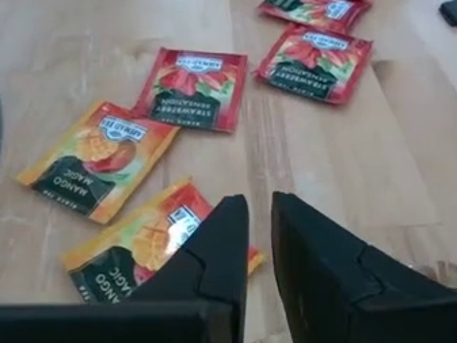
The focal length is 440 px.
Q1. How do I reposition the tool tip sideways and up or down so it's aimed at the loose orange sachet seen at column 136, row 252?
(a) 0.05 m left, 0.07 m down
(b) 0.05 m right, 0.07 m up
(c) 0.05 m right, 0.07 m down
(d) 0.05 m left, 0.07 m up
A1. (a) 0.05 m left, 0.07 m down

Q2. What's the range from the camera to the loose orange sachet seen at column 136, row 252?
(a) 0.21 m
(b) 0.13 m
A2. (a) 0.21 m

